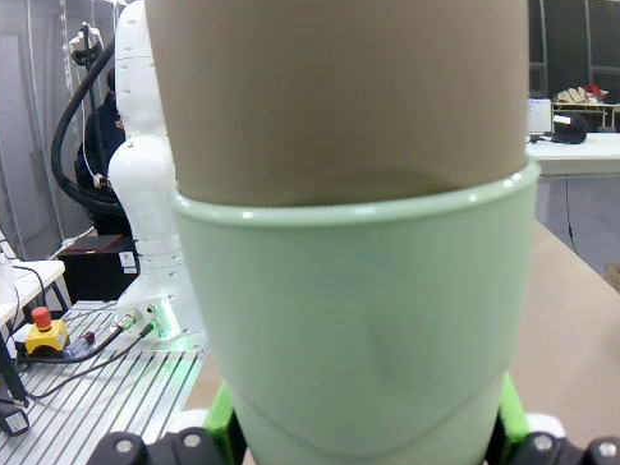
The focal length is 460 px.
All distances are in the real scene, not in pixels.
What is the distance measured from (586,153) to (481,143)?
1.950 metres

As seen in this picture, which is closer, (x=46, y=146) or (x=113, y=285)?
(x=113, y=285)

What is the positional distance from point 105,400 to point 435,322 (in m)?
0.779

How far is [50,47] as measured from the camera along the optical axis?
375.2 cm

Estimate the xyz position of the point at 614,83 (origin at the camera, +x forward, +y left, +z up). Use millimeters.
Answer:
(5803, -4763, 2365)

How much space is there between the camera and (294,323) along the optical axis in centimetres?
7.0

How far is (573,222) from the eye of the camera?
10.757 ft

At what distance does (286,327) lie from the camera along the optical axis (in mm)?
71

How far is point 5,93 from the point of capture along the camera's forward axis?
10.431ft

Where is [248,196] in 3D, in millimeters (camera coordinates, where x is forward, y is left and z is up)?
(67, 9, 5)

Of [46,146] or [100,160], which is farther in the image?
[46,146]

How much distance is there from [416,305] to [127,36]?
0.795 meters

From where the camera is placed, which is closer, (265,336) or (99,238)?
(265,336)

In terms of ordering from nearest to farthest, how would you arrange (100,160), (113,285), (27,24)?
(113,285) < (100,160) < (27,24)

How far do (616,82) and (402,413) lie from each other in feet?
25.682

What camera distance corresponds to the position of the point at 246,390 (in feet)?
0.276

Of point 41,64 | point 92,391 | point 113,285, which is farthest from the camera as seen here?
point 41,64

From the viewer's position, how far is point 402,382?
0.072 meters

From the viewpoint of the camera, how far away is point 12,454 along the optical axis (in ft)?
1.801

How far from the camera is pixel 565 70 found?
5.909m

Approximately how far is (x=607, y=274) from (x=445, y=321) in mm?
2595

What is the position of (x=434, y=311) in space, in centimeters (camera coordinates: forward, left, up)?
(6.8, -1.9, -1.2)

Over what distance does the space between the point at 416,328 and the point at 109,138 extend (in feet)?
10.682
